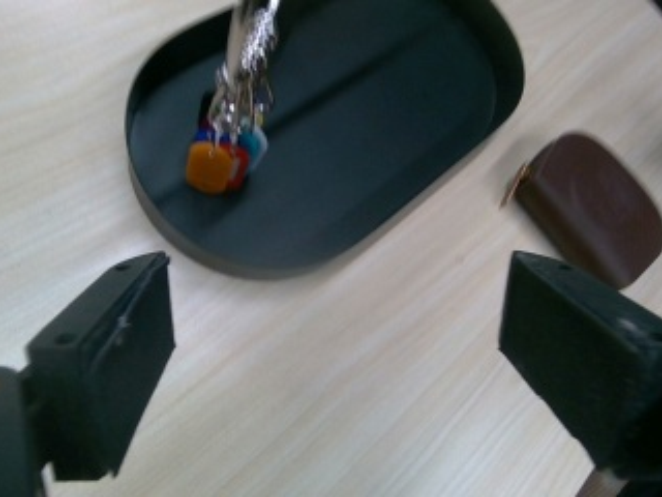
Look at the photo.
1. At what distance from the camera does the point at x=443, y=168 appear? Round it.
about 12 in
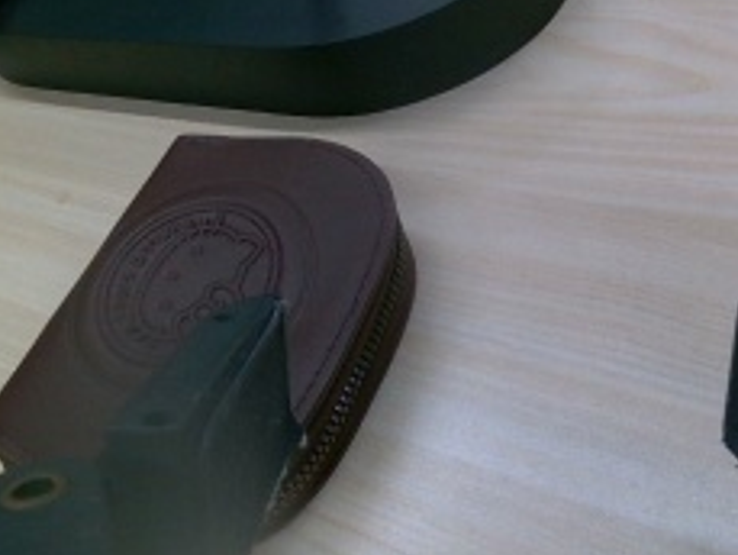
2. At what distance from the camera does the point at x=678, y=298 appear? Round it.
about 7 in
